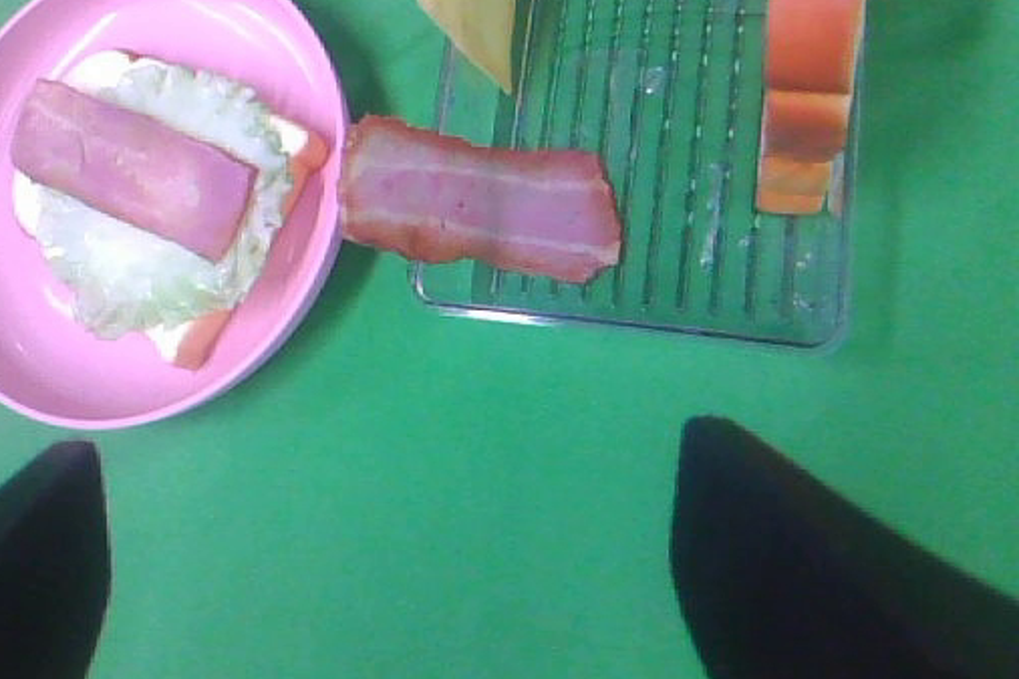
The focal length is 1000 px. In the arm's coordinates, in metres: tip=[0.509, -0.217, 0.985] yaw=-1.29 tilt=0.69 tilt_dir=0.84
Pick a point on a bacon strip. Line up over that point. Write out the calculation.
Bacon strip: at (429, 196)
Spot straight below the gripper: (646, 468)
Error right in the image: about -0.060 m
Error up in the image: about 0.089 m
Image right, in the arm's axes = (cos(yaw), sin(yaw)) = (cos(-1.29), sin(-1.29)) = (0.277, -0.961)
Image up, in the arm's axes = (-sin(yaw), cos(yaw)) = (0.961, 0.277)
Move = error right * image right + error up * image up = -0.060 * (0.277, -0.961) + 0.089 * (0.961, 0.277) = (0.069, 0.082) m
New position = tip + move = (0.509, -0.217) + (0.069, 0.082) = (0.578, -0.135) m
Distance to move = sqrt(0.069^2 + 0.082^2) = 0.107 m
Lined up before moving (within 0.02 m)? 0.107 >= 0.02, so no
